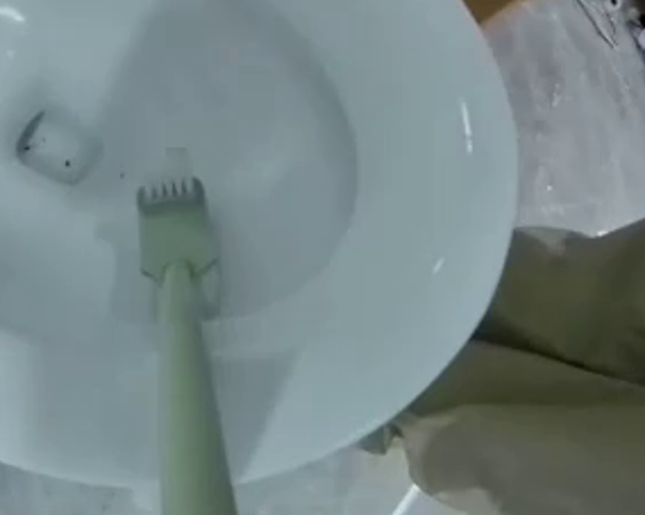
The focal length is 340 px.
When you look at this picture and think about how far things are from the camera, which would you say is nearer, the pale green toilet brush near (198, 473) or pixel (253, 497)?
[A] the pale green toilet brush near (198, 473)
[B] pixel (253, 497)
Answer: A
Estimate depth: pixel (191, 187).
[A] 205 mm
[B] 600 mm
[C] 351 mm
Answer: A
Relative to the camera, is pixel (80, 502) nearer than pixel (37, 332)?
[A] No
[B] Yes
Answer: A
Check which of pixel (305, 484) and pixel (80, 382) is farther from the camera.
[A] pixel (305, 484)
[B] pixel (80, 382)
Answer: A
